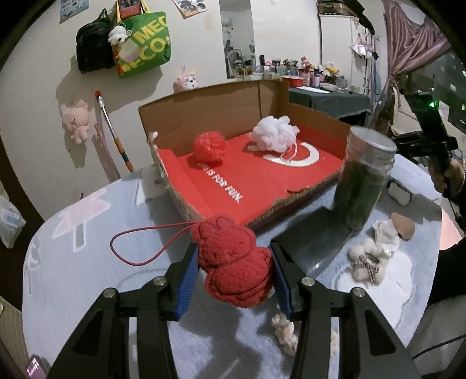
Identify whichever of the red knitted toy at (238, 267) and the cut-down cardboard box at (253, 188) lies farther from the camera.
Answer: The cut-down cardboard box is further away.
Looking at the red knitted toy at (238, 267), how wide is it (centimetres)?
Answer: Just about 4.3 centimetres.
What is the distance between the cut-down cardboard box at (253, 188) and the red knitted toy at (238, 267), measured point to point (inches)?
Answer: I'd say 7.4 inches.
